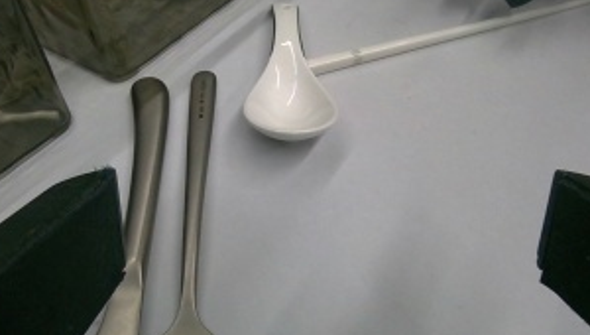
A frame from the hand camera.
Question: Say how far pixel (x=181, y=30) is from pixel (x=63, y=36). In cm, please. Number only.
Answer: 6.2

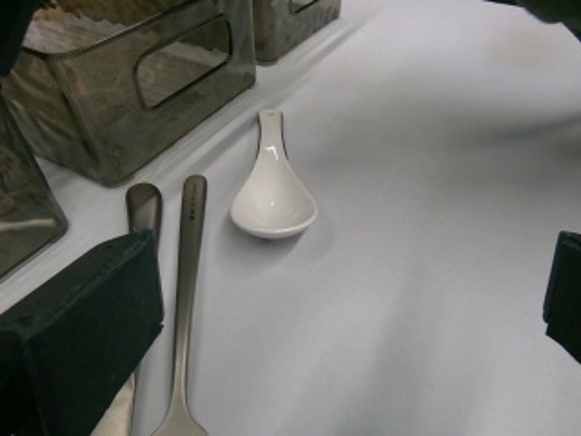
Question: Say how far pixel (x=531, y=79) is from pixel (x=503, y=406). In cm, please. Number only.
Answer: 29.8

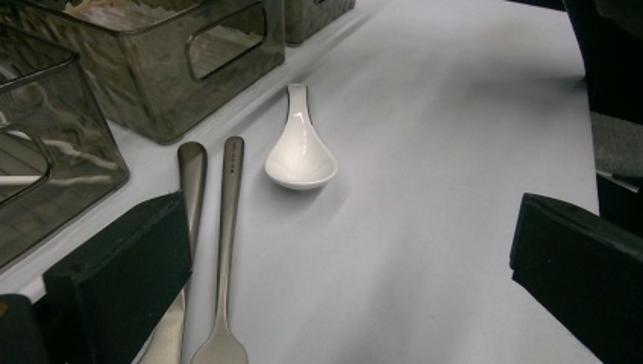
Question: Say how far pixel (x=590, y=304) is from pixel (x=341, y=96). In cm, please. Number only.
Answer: 23.6

